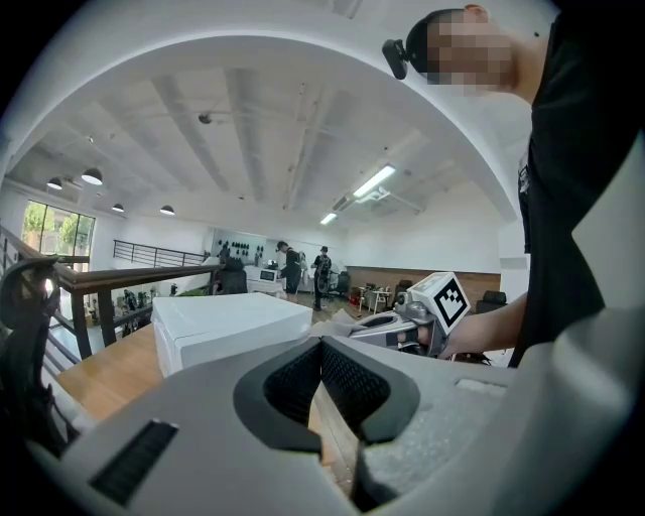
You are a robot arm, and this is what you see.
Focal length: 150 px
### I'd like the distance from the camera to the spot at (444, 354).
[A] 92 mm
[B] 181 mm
B

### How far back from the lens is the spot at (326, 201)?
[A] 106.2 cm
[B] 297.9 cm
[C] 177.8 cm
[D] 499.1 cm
D

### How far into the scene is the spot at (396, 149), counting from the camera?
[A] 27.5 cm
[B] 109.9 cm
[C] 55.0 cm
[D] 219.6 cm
D

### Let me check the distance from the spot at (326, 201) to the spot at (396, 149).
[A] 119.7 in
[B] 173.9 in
A

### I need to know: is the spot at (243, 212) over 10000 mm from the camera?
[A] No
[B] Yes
A

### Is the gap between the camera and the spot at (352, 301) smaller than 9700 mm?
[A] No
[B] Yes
B

